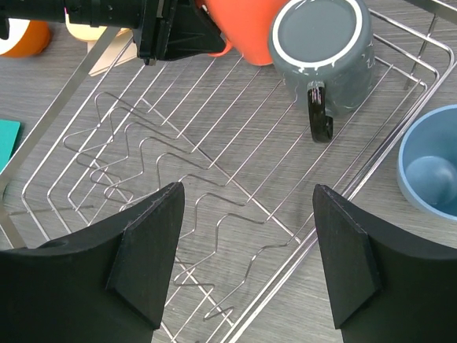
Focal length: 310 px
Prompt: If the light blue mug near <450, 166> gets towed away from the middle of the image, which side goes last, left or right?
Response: left

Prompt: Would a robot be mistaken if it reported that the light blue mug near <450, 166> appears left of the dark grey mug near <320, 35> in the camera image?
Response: yes

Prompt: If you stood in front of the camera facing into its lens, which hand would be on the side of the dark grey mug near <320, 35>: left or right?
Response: left

